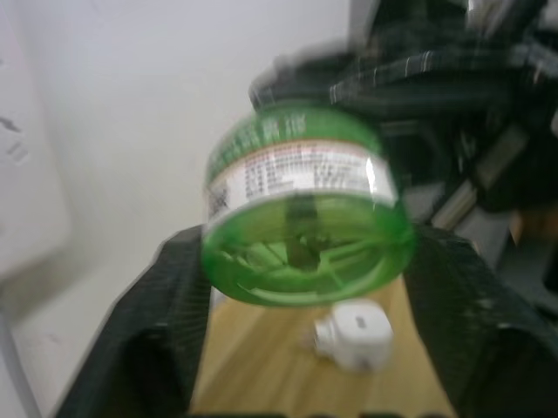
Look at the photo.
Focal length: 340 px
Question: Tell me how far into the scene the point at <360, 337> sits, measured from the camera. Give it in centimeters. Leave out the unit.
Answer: 31.8

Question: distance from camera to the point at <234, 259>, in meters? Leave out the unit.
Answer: 0.081

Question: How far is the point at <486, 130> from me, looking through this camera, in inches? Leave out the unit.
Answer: 4.1

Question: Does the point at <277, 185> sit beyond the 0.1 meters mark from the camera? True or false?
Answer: False.

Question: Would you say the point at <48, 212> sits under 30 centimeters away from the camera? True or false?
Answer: True.

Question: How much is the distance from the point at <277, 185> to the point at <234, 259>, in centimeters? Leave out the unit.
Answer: 2.1

